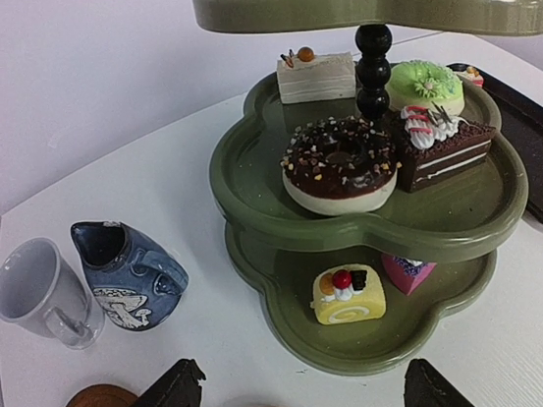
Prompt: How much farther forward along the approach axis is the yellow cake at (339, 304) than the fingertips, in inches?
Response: Roughly 5.2 inches ahead of the tips.

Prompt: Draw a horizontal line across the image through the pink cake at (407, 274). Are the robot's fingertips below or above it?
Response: The robot's fingertips appear below the pink cake at (407, 274) in the image.

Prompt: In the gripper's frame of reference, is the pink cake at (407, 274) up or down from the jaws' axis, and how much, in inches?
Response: The gripper's vertical error to the pink cake at (407, 274), expressed in its own frame, is 3.4 inches down.

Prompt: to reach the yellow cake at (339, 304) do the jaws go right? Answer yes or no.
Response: Yes

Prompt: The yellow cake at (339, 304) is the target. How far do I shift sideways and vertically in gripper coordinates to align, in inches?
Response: It's 1.0 inches to the right and 3.4 inches down in the gripper's frame.

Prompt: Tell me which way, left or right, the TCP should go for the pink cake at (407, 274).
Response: Right, that's it.

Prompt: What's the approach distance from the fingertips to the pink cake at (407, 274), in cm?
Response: The pink cake at (407, 274) is 16.6 centimeters ahead.

